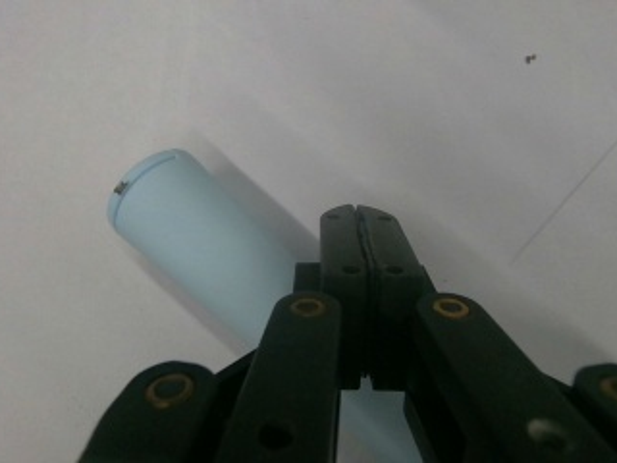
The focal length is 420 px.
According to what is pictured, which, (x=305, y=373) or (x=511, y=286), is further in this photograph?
(x=511, y=286)

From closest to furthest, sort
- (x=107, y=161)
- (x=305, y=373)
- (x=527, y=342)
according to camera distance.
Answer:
(x=305, y=373) → (x=527, y=342) → (x=107, y=161)

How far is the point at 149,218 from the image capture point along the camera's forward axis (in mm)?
125

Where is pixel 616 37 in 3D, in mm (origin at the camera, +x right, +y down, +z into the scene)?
(96, -60, 126)

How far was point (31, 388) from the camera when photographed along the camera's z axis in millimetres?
141

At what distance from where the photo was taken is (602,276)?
0.121 meters

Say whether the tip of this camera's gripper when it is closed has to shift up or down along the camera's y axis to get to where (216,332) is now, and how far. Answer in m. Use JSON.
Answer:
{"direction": "down", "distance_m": 0.026}

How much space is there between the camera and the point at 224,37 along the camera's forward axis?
143 mm

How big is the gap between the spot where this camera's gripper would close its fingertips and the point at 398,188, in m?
0.032

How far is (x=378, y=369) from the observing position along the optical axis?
0.079 meters

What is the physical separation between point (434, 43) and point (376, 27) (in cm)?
1.9

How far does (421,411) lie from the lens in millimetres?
71

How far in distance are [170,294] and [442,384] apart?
0.328 ft

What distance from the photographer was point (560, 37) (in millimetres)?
129

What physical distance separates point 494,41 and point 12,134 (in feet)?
0.546

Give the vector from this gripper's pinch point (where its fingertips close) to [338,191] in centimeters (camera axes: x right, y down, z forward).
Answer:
(-0.3, -1.9, 2.1)

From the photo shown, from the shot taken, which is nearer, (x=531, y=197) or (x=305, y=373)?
(x=305, y=373)

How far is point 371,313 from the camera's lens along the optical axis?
80 mm

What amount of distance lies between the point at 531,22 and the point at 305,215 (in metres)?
0.094

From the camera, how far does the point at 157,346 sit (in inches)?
5.38

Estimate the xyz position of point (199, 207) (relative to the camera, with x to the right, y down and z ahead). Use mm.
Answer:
(-32, -7, 126)

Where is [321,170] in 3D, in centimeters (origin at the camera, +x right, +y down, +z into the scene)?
(0.4, -2.0, 13.5)

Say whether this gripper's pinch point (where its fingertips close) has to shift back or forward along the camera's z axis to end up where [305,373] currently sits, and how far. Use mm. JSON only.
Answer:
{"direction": "back", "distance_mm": 54}

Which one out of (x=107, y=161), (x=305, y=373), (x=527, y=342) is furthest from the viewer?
(x=107, y=161)

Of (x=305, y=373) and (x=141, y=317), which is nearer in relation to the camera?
(x=305, y=373)

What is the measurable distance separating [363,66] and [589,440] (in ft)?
0.392
